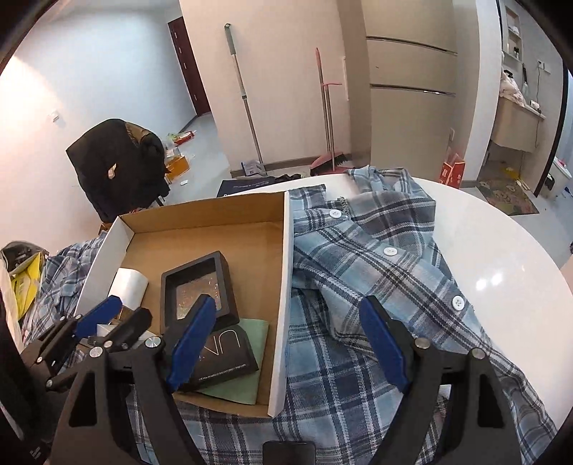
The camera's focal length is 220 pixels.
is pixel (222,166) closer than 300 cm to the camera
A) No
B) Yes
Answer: B)
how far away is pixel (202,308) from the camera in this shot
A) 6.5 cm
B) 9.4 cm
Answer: B)
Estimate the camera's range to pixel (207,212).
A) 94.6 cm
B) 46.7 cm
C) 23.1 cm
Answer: C)
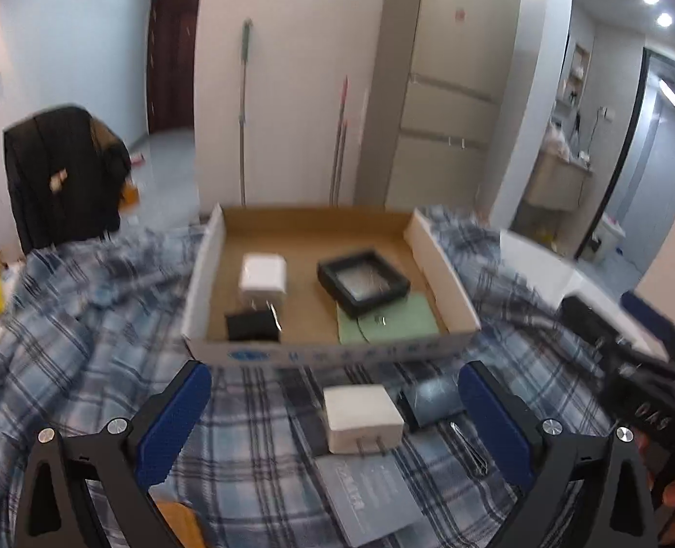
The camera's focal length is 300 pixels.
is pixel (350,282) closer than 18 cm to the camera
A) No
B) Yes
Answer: A)
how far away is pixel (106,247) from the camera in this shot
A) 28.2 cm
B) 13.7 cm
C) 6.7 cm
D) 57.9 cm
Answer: A)
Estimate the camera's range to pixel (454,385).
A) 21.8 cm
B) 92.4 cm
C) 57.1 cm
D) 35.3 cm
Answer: A)
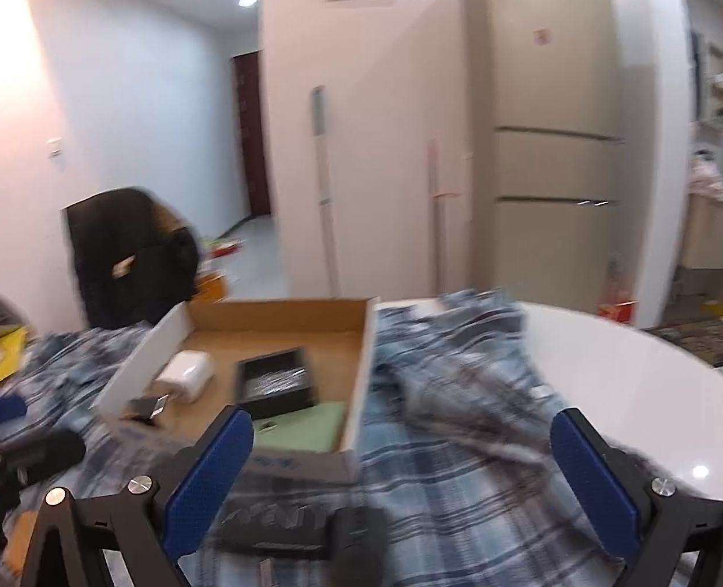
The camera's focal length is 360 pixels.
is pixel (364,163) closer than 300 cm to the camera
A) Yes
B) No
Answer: A)
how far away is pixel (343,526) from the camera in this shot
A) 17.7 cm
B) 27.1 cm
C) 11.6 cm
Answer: A)
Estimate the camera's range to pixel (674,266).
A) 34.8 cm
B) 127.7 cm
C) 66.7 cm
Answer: B)
